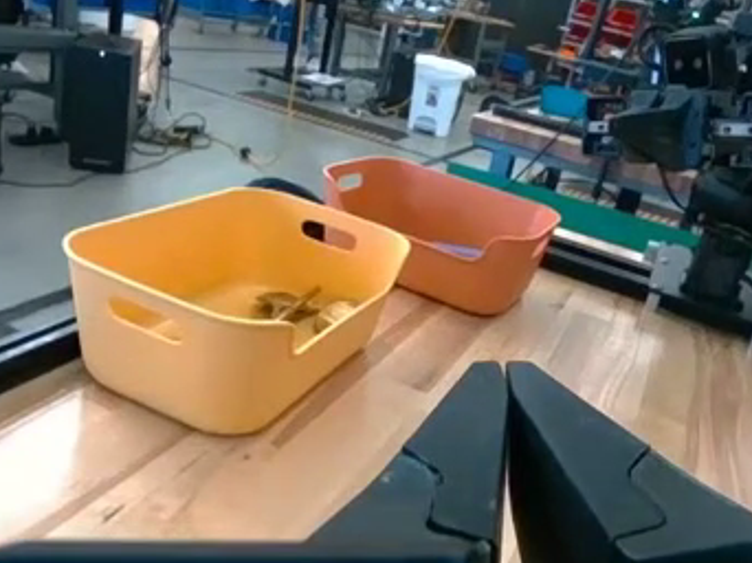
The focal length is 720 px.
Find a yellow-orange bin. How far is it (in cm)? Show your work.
Position in the image: (177, 265)
Endpoints: (79, 336), (389, 287)
Size in pixels = sqrt((389 - 79)^2 + (336 - 287)^2) = 314 px
Physical size: about 20.0 cm
Distance = focal length * physical size / size in pixels = 720 * 20.0 / 314 = 45.9 cm
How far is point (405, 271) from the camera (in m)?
0.631
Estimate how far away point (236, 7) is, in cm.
538.4
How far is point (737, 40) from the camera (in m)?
0.595
